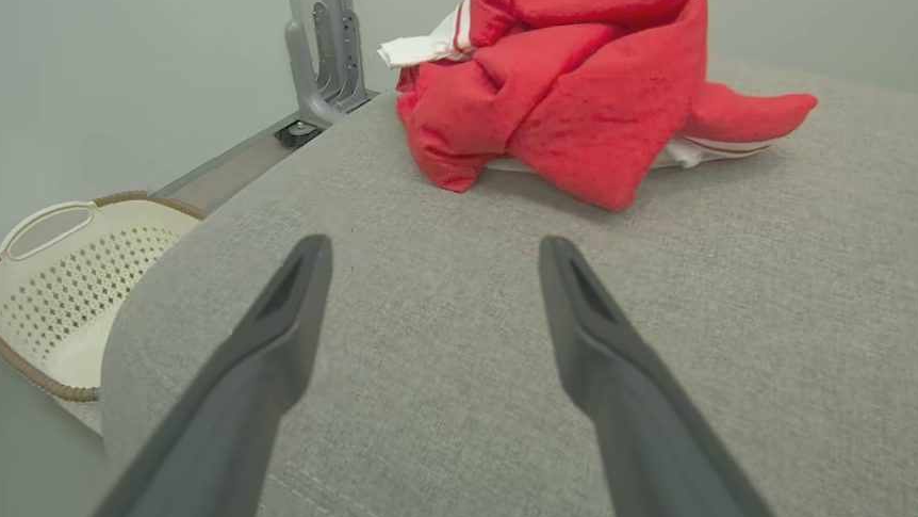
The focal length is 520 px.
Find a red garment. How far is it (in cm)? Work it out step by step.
Pixel: (577, 87)
Edge pixels: (414, 159), (706, 24)
Apparent span = √((706 − 414)² + (159 − 24)²) = 322 px
Real span ≈ 15.8 cm
Distance = focal length × real span ÷ apparent span = 520 × 15.8 ÷ 322 = 25.5 cm
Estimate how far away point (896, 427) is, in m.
0.17
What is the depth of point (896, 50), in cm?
61.1
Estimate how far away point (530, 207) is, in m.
0.27
